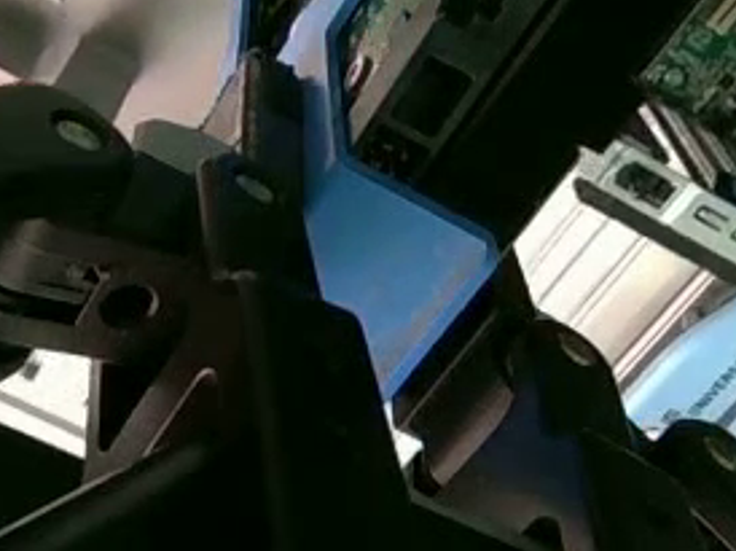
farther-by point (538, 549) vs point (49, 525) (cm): 2.4
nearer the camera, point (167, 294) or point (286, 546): point (286, 546)
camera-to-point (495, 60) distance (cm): 13.5
